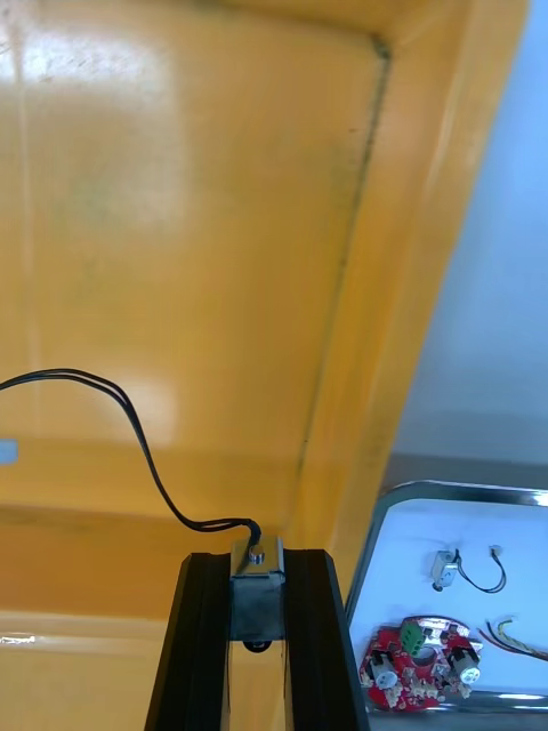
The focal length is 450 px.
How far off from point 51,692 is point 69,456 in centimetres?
22.1

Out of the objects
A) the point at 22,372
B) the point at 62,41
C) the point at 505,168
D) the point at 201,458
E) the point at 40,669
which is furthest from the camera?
the point at 40,669

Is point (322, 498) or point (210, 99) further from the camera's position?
point (322, 498)

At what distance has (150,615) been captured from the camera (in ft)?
0.738

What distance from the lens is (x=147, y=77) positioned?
189 millimetres

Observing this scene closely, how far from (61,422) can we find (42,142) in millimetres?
143

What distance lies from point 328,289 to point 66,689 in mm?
360

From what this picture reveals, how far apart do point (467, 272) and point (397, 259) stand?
8.8 cm

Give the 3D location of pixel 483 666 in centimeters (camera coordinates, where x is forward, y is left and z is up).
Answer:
(35.3, -17.5, -24.8)

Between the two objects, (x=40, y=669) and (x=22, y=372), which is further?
(x=40, y=669)

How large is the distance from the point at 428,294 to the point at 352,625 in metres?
0.275

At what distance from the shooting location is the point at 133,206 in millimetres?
208

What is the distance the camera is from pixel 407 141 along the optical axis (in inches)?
6.60

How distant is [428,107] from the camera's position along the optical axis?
0.151 m

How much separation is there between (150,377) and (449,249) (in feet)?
0.526

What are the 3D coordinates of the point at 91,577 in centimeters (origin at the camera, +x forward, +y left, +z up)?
(24.0, 9.2, -12.0)

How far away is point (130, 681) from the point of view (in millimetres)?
340

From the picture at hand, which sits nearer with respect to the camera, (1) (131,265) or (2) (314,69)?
(2) (314,69)

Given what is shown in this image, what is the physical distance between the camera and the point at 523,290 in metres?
0.234

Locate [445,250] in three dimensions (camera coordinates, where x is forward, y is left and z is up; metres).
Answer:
(0.156, -0.064, 0.036)

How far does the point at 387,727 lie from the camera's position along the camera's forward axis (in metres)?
0.352

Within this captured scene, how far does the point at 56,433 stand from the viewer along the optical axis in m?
0.253

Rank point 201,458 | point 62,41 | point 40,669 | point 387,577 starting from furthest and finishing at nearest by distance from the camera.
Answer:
point 40,669
point 387,577
point 201,458
point 62,41
